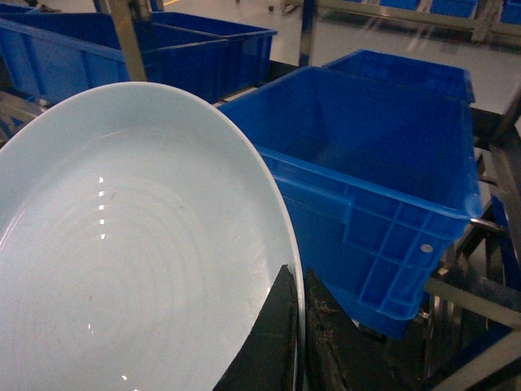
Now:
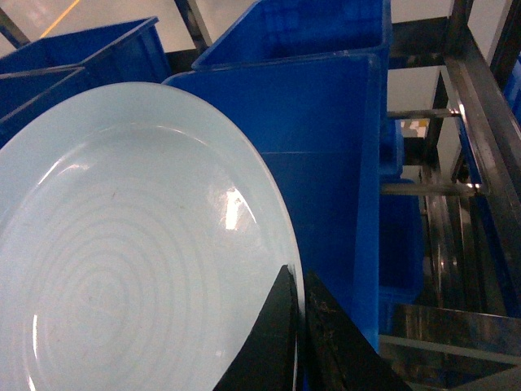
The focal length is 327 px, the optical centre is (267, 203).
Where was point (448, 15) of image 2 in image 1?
[502, 114]
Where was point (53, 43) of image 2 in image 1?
[183, 19]
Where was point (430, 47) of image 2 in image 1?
[481, 133]
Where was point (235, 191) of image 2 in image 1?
moved
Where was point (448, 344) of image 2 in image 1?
[475, 292]
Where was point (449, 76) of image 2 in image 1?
[492, 156]
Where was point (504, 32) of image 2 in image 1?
out of view
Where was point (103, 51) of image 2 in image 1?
[238, 36]
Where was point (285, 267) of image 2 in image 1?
on the gripper
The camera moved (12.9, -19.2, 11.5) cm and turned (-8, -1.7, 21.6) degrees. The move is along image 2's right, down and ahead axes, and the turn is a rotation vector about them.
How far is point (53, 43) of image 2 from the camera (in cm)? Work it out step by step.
Same point in image 1: (183, 19)
Lens distortion: small
Without the rotation = (183, 19) rotated by (8, 1.7, -21.6) degrees = (111, 4)
Disparity in x = 111 − 53 = 58 px
Pixels from centre = 111 − 267 = -156 px
Depth = (focal length × move right − pixels from centre × move ahead) / disparity = (327 × 12.9 − (-156) × 11.5) / 58 = (4218.3 − (-1794)) / 58 = 6012.3 / 58 = 103.7 cm
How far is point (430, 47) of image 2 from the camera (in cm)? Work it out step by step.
Same point in image 1: (481, 133)
Lens distortion: small
Without the rotation = (481, 133) rotated by (8, 1.7, -21.6) degrees = (455, -1)
Disparity in y = -1 − 47 = -48 px
Pixels from centre = -1 − 203 = -204 px
Depth = (focal length × move down − pixels from centre × move ahead) / disparity = (327 × (-19.2) − (-204) × 11.5) / (-48) = (-6278.4 − (-2346)) / (-48) = -3932.4 / (-48) = 81.9 cm
